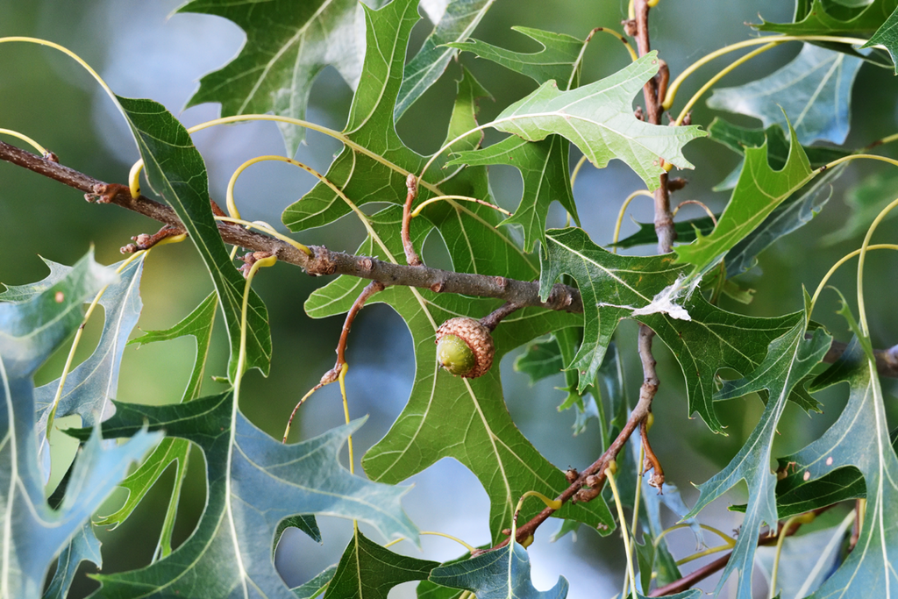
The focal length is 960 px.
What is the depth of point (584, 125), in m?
0.197
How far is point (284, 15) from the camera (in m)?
0.242
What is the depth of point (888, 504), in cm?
17.9
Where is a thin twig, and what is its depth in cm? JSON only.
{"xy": [605, 458], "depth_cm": 20.7}
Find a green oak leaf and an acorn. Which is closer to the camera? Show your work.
Green oak leaf: at (456, 398), depth: about 23.1 cm
Acorn: at (465, 346), depth: about 20.6 cm
Compare the depths: 20.6 < 23.1
Answer: acorn
